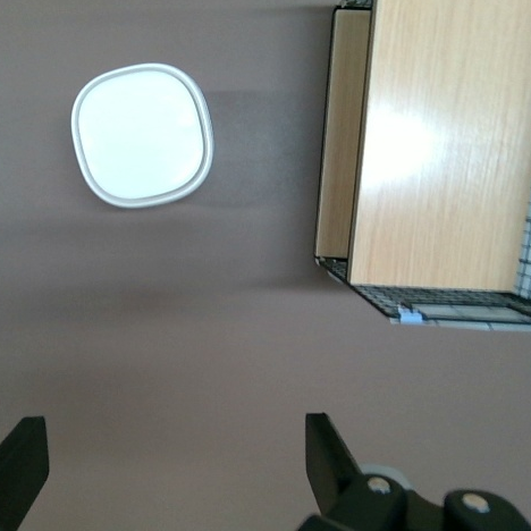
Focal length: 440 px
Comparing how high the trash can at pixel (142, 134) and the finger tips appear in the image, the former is higher.
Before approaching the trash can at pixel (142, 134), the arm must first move 0.05 m left and 0.14 m up.
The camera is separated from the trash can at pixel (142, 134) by 0.41 m.
